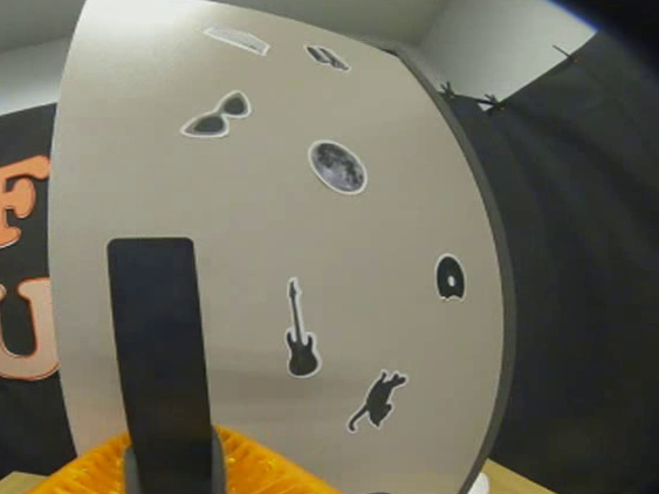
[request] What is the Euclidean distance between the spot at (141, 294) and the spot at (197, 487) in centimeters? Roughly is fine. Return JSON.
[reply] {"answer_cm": 9}
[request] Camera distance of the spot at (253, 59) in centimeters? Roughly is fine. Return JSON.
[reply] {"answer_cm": 24}
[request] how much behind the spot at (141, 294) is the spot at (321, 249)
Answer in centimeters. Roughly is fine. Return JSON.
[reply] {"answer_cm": 10}
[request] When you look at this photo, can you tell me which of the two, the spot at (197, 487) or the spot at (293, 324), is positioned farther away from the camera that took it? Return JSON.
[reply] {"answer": "spot at (293, 324)"}
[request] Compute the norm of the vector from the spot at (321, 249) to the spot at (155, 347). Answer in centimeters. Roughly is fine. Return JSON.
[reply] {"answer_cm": 12}
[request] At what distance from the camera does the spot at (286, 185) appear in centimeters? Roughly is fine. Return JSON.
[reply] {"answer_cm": 22}
